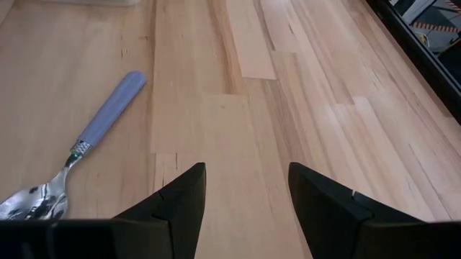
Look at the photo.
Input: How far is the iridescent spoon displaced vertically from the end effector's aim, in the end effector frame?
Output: Down by 3.6 centimeters.
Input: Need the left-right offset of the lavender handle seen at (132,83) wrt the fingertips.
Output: Left by 9.9 centimeters.
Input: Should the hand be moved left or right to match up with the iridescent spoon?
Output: Left.
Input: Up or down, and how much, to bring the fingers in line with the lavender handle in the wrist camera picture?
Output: Up by 2.2 centimeters.
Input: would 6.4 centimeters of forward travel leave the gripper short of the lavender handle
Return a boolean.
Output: True
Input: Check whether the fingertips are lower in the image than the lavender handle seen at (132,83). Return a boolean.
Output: True.
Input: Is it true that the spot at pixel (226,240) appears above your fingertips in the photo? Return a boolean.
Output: False.
